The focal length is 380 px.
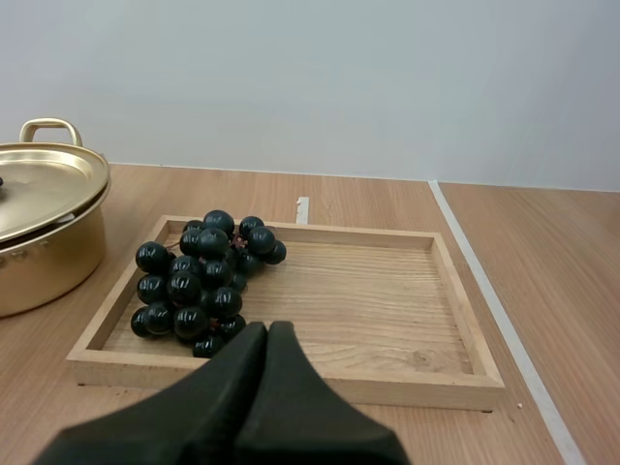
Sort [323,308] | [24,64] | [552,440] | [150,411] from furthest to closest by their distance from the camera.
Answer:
[24,64]
[323,308]
[552,440]
[150,411]

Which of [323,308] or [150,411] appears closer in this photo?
[150,411]

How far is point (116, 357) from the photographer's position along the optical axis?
223 millimetres

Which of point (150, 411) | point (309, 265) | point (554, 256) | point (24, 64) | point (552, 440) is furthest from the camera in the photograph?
point (24, 64)

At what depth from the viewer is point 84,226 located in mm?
278

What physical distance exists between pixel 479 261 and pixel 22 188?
0.387m

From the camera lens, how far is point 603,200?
47.1 centimetres

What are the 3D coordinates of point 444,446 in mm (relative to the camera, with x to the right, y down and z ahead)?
(76, 121, 214)

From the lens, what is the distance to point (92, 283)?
30.6 cm

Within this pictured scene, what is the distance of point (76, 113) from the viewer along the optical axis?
446 mm

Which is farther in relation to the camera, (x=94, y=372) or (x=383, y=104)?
(x=383, y=104)

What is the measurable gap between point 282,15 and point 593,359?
1.340 feet

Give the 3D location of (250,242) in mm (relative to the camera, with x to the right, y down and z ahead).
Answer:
(-47, 5, 285)

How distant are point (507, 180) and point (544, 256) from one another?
15.0cm

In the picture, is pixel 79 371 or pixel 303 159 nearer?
pixel 79 371

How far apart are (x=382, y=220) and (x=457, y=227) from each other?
8.1 cm

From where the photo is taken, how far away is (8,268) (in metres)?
0.243

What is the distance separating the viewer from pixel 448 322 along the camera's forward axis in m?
0.281

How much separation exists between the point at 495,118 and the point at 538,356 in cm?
28.6

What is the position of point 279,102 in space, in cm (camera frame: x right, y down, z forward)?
(-3.8, -15.5, 43.3)

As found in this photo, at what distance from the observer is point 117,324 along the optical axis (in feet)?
0.862

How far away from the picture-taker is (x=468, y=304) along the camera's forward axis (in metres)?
0.275

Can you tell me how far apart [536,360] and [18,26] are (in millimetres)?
576
